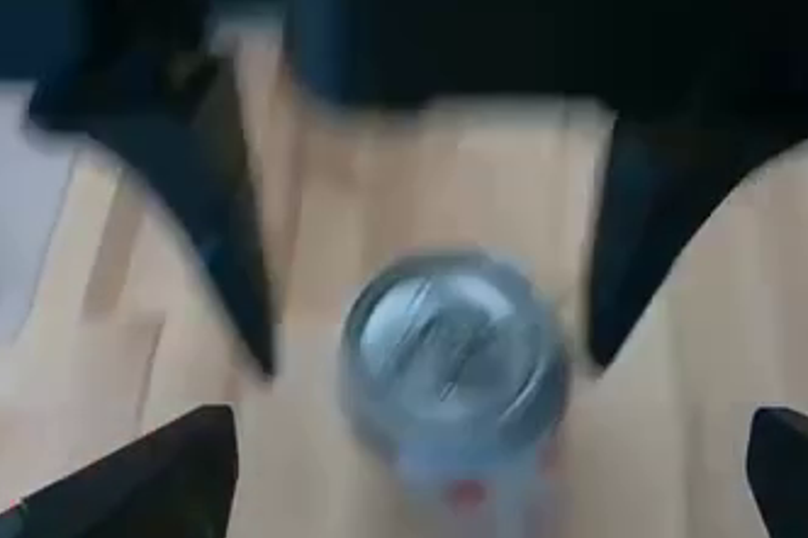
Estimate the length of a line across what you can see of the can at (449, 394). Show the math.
Physical size ≈ 5.8 cm
Edges: (339, 370), (562, 419)
Apparent size = √((562 - 339)² + (419 - 370)²) = 228 px
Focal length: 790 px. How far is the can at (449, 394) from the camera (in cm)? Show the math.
Depth = focal length · physical size / apparent size = 790 · 5.8 / 228 = 20.1 cm
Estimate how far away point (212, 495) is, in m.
0.096
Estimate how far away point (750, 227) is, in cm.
34.8
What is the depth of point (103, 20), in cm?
11.9
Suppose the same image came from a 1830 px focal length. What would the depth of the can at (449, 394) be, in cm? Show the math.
Depth = focal length · physical size / apparent size = 1830 · 5.8 / 228 = 46.6 cm
